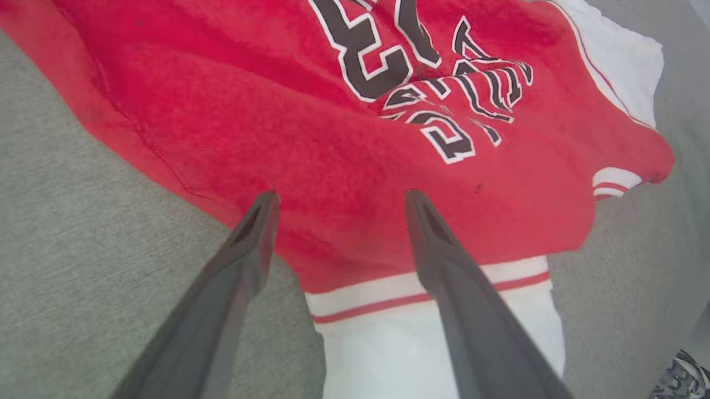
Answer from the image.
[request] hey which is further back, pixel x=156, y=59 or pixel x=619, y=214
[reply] Between pixel x=156, y=59 and pixel x=619, y=214, the more distant from the lens is pixel x=619, y=214.
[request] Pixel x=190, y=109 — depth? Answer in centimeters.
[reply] Pixel x=190, y=109 lies at roughly 15.1 cm from the camera.
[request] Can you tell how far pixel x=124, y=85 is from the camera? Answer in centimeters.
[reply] The scene depth at pixel x=124, y=85 is 15.0 cm.
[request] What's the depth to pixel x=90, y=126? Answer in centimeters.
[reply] The camera sees pixel x=90, y=126 at a depth of 14.5 cm.
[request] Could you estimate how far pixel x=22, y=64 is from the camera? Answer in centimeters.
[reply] Measured from the camera, pixel x=22, y=64 is 14.6 cm away.
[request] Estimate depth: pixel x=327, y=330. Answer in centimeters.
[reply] Looking through the camera, pixel x=327, y=330 is about 14.8 cm away.
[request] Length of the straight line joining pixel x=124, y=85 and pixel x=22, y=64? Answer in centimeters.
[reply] Pixel x=22, y=64 lies at a distance from pixel x=124, y=85 of about 5.5 cm.
